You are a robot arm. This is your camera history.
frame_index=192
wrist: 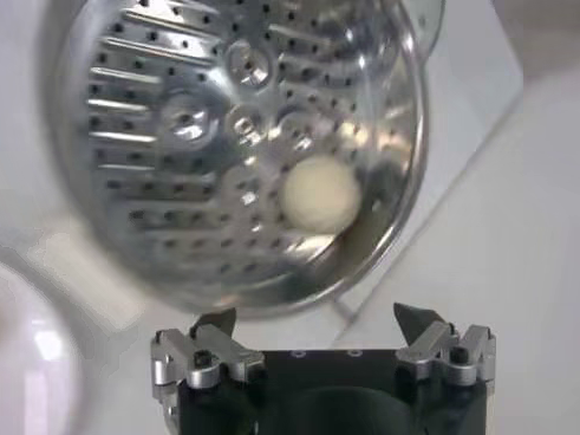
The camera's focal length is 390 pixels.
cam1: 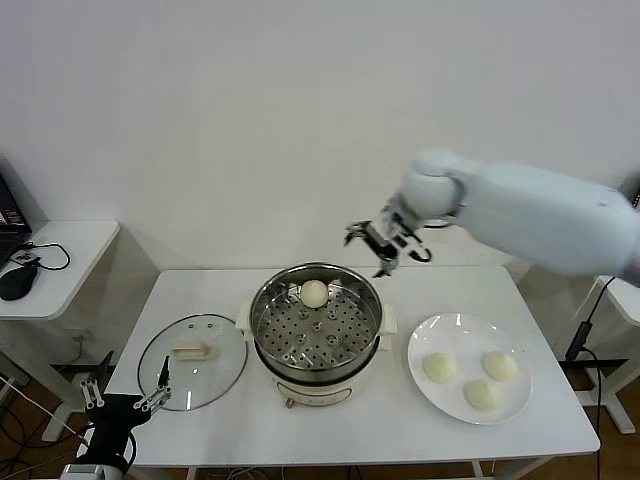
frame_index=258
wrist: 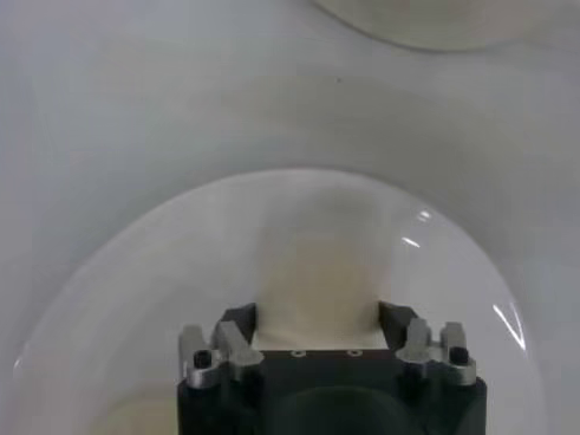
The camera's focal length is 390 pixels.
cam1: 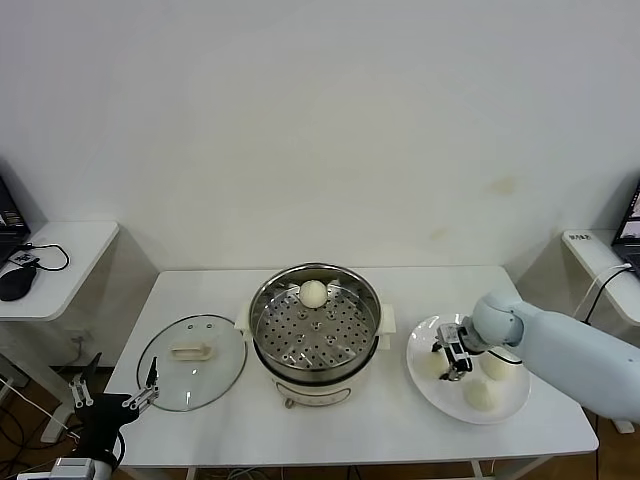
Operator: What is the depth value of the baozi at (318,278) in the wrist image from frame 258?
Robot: 9.0 inches.
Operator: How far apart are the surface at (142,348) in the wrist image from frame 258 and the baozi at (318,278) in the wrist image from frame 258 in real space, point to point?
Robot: 4.1 inches.
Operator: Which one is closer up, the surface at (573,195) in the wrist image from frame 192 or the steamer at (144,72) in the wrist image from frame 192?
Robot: The steamer at (144,72) in the wrist image from frame 192.
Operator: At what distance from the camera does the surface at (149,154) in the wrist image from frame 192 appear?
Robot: 12.7 inches.
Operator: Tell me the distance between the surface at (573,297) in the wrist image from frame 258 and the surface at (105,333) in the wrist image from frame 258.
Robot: 12.2 inches.
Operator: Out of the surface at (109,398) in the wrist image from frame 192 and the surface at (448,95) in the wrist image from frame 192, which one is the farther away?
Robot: The surface at (448,95) in the wrist image from frame 192.
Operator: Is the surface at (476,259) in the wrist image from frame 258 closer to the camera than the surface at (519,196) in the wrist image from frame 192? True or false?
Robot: True.
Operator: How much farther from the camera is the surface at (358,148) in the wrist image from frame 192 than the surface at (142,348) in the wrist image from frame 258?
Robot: 6.8 inches.
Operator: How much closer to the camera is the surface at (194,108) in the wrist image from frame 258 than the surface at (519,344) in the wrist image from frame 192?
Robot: 8.1 inches.
